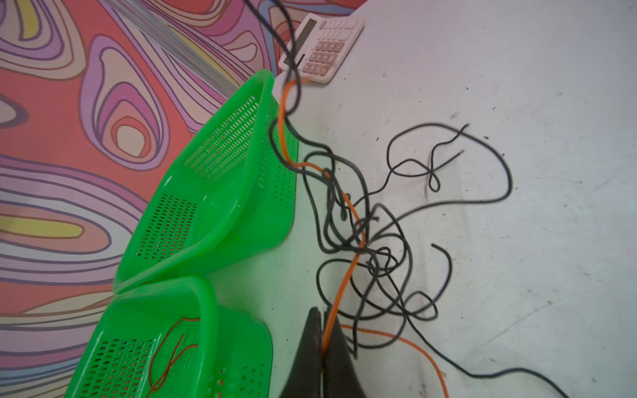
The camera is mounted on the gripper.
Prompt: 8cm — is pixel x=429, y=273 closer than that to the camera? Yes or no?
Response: No.

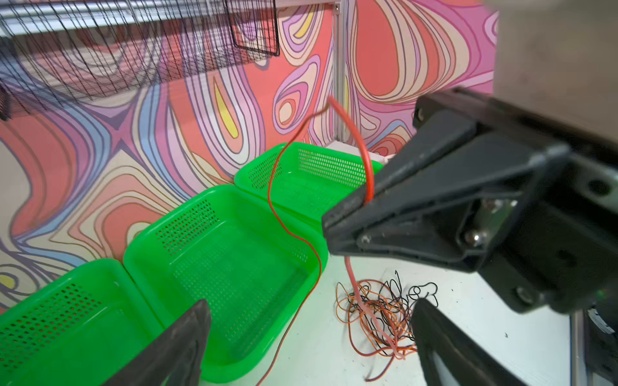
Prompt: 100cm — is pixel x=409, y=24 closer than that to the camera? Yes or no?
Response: Yes.

